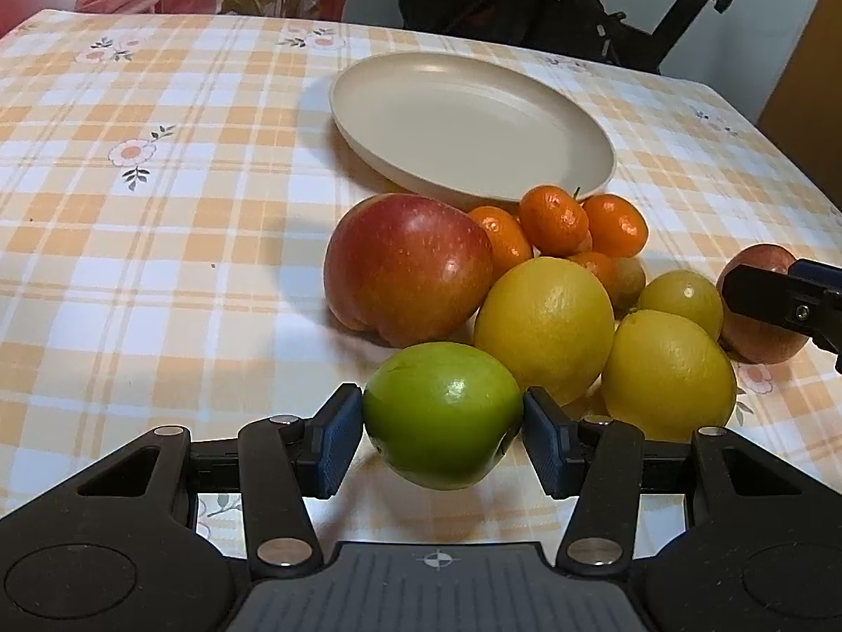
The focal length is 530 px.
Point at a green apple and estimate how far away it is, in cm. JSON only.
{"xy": [443, 412], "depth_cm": 12.9}
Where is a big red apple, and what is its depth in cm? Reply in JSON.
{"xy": [408, 275], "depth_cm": 19.1}
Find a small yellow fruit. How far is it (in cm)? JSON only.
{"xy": [683, 292], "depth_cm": 22.9}
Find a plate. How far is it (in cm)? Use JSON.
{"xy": [472, 134], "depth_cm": 36.0}
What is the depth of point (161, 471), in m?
0.076
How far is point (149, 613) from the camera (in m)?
0.044
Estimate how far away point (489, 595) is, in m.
0.053
